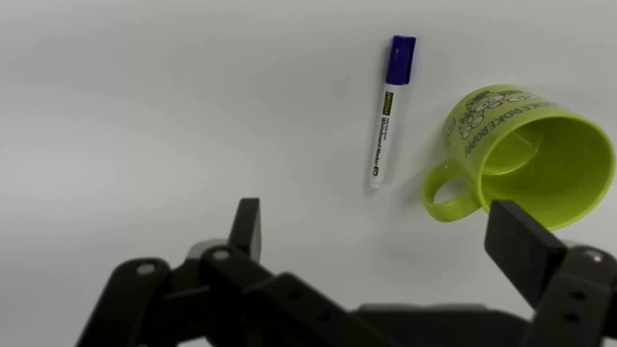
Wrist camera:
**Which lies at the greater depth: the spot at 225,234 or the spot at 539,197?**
The spot at 225,234

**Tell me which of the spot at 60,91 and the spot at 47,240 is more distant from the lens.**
The spot at 47,240

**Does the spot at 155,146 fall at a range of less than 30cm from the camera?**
No

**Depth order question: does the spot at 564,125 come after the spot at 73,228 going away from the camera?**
No

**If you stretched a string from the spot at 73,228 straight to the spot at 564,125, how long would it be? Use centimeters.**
Around 44.8cm

